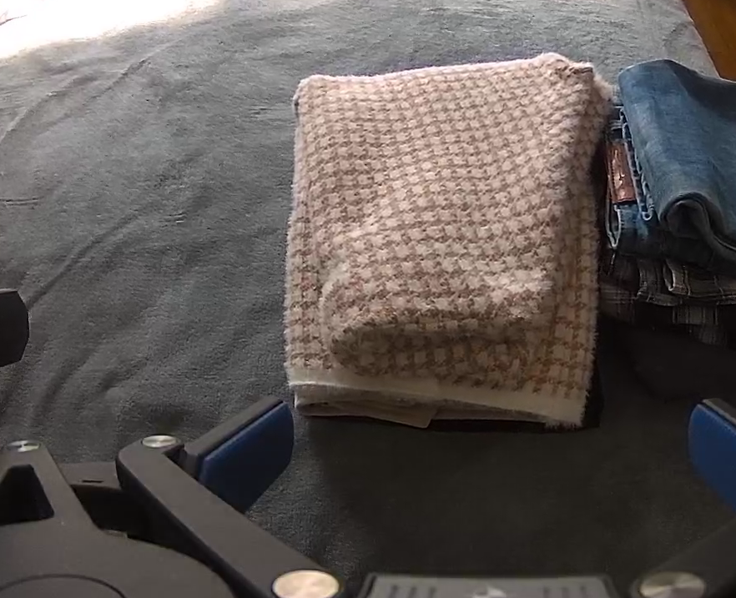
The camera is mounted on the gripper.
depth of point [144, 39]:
71.1cm
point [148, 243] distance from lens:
56.5cm
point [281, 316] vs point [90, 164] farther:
point [90, 164]
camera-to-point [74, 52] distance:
71.5cm
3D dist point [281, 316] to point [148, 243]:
15.9cm
